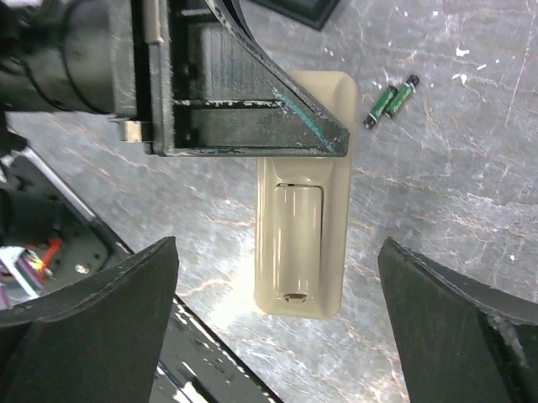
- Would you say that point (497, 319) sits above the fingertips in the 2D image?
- No.
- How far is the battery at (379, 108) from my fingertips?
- 227 millimeters.
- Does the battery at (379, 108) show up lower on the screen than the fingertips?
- No.
